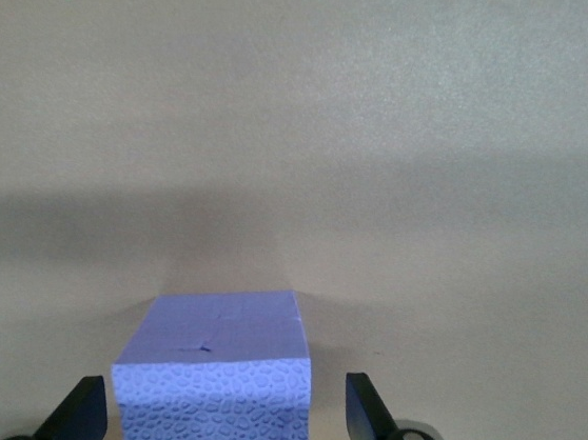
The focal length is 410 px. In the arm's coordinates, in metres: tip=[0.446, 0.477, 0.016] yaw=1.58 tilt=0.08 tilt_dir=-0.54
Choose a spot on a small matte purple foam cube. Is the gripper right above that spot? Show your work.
Small matte purple foam cube: pixel (212, 376)
Where the gripper would land: (226, 381)
Offset right in the image ≈ 0.001 m
Offset up in the image ≈ 0.027 m
Image right, in the arm's axes = (cos(yaw), sin(yaw)) = (cos(1.58), sin(1.58)) = (-0.009, 1.000)
Image up, in the arm's axes = (-sin(yaw), cos(yaw)) = (-1.000, -0.009)
Move = offset right * image right + offset up * image up = 0.001 * (-0.009, 1.000) + 0.027 * (-1.000, -0.009) = (-0.027, 0.001) m
Target = tip + move = (0.446, 0.477) + (-0.027, 0.001) = (0.419, 0.478) m
Distance to move = sqrt((-0.027)^2 + 0.001^2) = 0.027 m
Lined up (within 0.02 m)? 0.027 >= 0.02, so no
